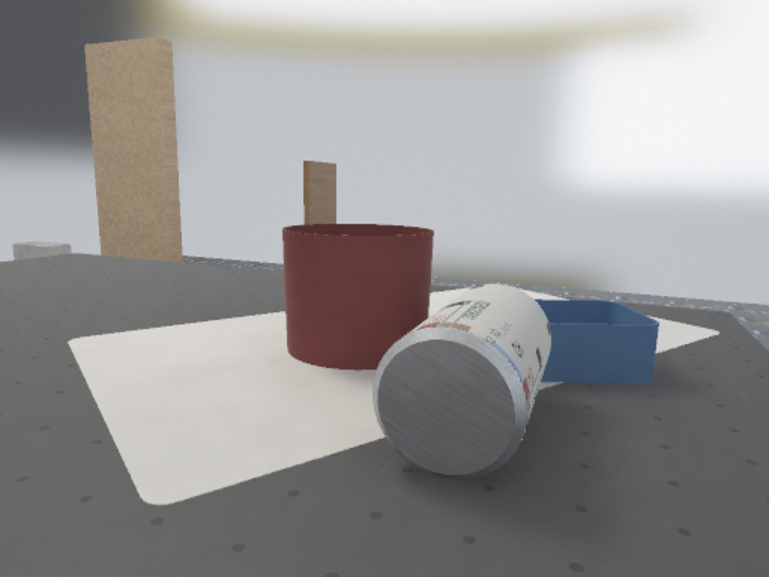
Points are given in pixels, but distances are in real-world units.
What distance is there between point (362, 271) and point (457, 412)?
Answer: 14.9 centimeters
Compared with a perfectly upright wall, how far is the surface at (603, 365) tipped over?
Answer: 0 degrees
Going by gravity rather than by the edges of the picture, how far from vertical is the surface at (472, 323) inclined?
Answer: 79 degrees
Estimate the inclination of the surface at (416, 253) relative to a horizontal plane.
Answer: 89 degrees
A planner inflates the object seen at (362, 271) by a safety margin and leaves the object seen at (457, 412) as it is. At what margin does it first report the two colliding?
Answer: 3.5 centimeters
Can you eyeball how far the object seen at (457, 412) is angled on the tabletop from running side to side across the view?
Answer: 68 degrees
